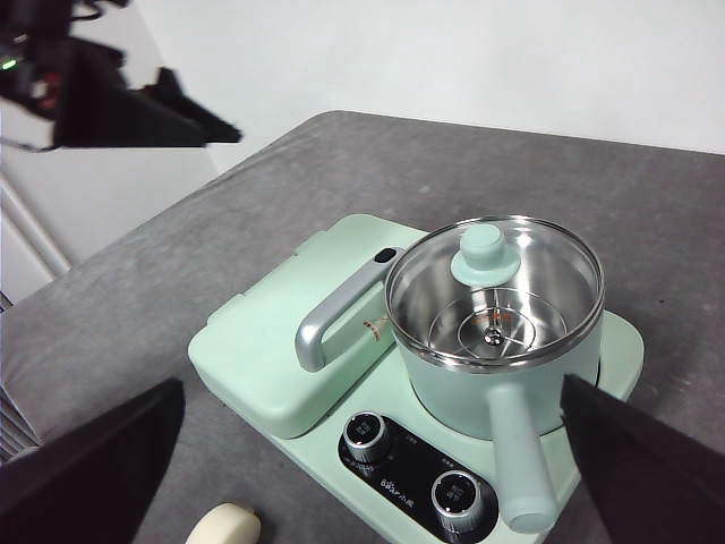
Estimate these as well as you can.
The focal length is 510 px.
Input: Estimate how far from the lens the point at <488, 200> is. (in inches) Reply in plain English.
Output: The range from the camera to the point at <488, 200> is 27.9 inches.
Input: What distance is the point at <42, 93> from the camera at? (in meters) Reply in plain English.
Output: The range from the camera to the point at <42, 93> is 0.306 meters.
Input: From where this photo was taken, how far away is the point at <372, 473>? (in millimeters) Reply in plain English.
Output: The point at <372, 473> lies at roughly 378 millimeters from the camera.
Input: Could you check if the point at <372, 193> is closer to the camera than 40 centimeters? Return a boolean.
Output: false
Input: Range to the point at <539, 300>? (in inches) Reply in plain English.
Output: The point at <539, 300> is at a depth of 15.7 inches.
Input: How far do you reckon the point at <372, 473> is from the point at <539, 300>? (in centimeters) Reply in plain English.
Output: In the real scene, the point at <372, 473> and the point at <539, 300> are separated by 18.3 centimeters, point to point.
